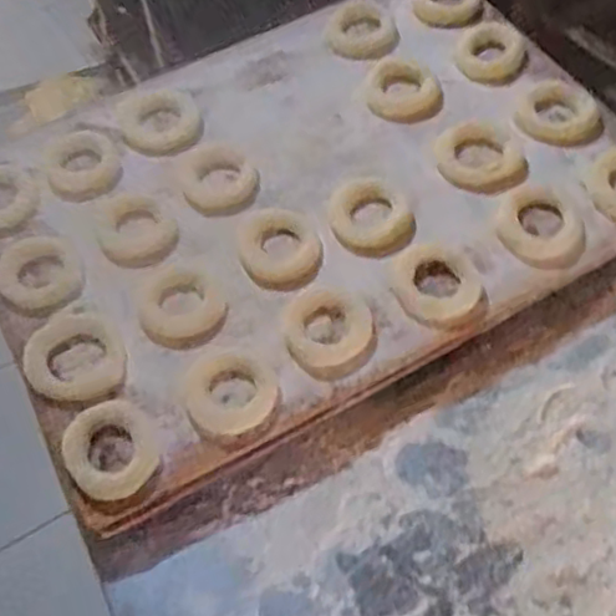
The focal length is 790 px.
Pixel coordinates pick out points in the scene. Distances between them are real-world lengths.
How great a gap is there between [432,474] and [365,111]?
1.180 feet

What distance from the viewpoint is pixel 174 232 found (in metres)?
0.721

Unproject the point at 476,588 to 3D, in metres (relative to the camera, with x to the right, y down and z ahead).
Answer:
(0.124, 0.207, 0.581)

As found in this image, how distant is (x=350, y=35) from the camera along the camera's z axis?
2.760ft

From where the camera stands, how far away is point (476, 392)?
2.194 ft

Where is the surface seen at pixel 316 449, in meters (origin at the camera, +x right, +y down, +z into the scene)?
(0.007, 0.117, 0.648)

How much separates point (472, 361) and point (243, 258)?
221 millimetres

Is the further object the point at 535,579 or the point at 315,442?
the point at 315,442

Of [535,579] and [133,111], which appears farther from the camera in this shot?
[133,111]

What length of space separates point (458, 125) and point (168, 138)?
0.930 ft

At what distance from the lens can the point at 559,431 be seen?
63.9 cm

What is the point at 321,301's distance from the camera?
0.669 m

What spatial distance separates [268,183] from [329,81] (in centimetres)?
14.6

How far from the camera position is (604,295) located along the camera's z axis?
2.347 feet

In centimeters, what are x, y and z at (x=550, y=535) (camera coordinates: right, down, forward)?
(18.2, 17.1, 59.2)

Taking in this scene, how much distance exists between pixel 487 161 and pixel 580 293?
0.485 feet

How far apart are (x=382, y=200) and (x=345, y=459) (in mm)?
237

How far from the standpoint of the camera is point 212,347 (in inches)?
25.80

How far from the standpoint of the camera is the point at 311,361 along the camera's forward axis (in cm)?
64.4

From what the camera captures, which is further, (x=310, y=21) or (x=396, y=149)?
(x=310, y=21)

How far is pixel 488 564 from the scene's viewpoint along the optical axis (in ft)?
1.930

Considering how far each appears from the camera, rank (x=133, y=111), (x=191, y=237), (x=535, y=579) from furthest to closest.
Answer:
(x=133, y=111)
(x=191, y=237)
(x=535, y=579)

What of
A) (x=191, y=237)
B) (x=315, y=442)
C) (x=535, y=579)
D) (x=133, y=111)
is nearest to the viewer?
(x=535, y=579)
